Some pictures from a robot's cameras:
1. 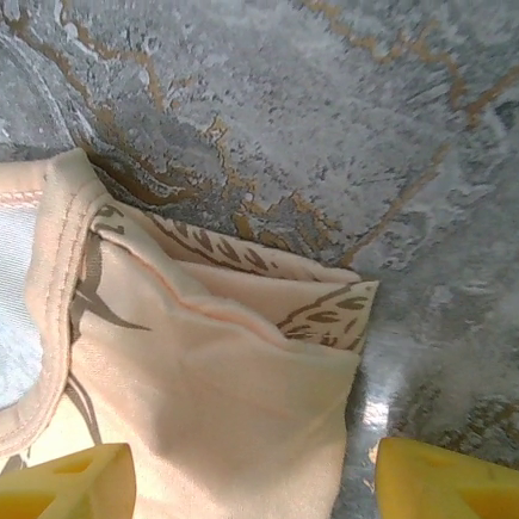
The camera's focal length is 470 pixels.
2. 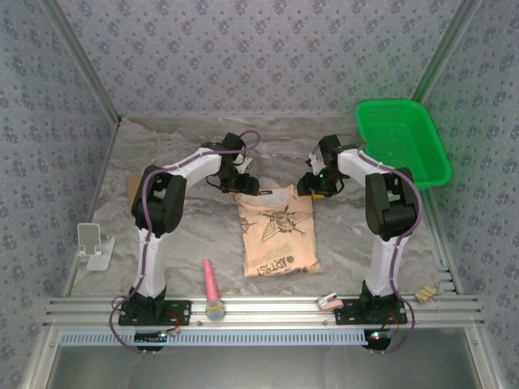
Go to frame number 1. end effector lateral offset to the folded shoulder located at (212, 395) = left by 0.009 metres
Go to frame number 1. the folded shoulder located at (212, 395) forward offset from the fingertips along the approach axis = 0.010 metres
